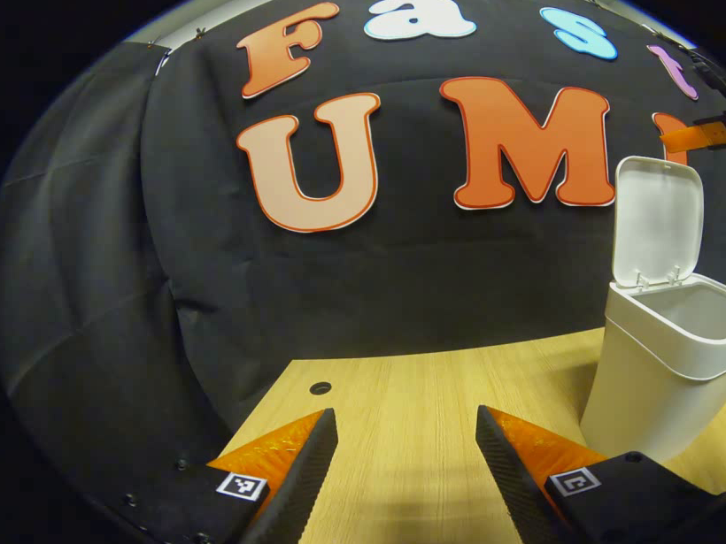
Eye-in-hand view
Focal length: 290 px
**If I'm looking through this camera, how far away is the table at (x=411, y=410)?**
0.517 metres

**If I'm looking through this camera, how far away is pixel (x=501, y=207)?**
0.524 metres

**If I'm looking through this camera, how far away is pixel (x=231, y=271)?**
0.676 metres

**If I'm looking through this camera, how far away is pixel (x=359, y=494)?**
0.321 metres

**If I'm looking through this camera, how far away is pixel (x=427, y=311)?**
0.640 metres

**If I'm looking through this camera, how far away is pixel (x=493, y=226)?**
0.545 metres

